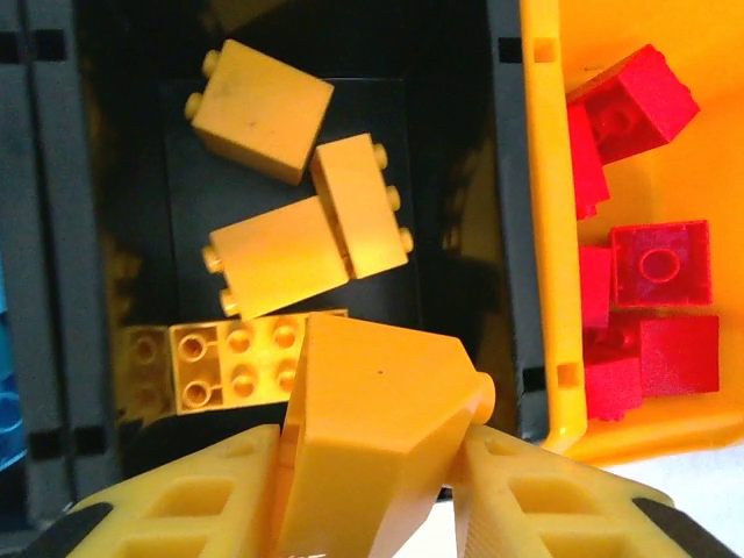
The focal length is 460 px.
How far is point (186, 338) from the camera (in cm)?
15.7
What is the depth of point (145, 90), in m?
0.155
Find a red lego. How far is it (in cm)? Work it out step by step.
Pixel: (636, 101)
Opposite edges: (610, 69), (657, 146)
Size in pixels = √((657 − 610)² + (146 − 69)²) = 90 px
True size ≈ 3.4 cm
Depth = focal length × true size ÷ size in pixels = 460 × 3.4 ÷ 90 = 17.4 cm
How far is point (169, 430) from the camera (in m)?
0.151
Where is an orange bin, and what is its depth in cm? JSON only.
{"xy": [682, 180], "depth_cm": 20.2}
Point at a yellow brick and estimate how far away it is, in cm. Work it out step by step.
Pixel: (259, 111)
Opposite edges: (206, 89), (316, 134)
Size in pixels = √((316 − 206)² + (134 − 89)²) = 119 px
True size ≈ 3.8 cm
Depth = focal length × true size ÷ size in pixels = 460 × 3.8 ÷ 119 = 14.7 cm
